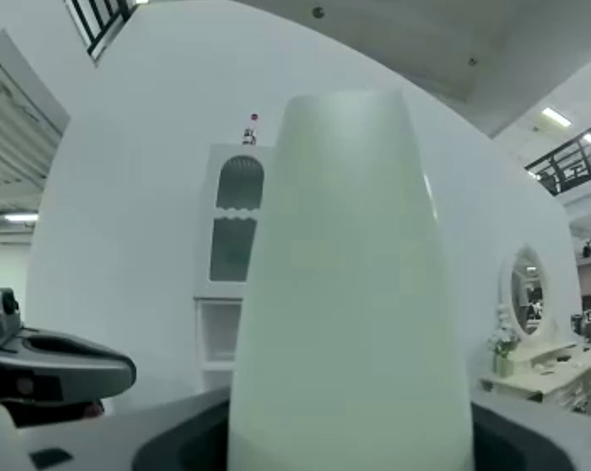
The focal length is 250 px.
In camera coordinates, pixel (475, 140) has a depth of 1.68 metres.
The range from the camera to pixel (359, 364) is 0.07 metres.
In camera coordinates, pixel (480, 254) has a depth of 1.37 metres.
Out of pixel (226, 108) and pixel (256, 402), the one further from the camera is pixel (226, 108).
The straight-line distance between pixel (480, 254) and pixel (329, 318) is 1.75 metres.
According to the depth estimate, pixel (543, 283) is 1.33 metres from the camera.
